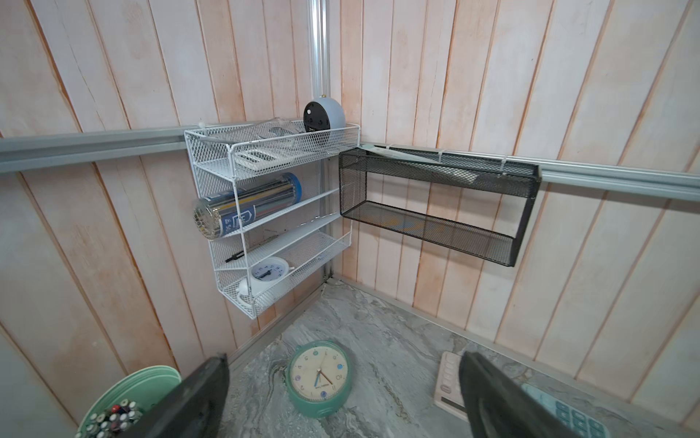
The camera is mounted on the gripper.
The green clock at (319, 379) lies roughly 0.406 m from the fingertips.
